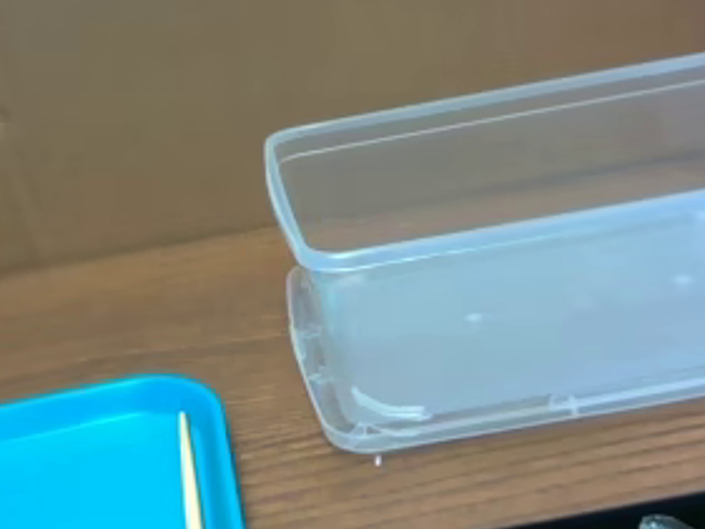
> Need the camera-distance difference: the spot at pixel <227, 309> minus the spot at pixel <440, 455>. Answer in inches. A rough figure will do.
Something like 6 in.
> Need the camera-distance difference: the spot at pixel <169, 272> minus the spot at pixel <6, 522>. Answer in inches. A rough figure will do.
Something like 9 in.
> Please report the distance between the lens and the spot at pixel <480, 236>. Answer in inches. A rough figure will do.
About 14 in.
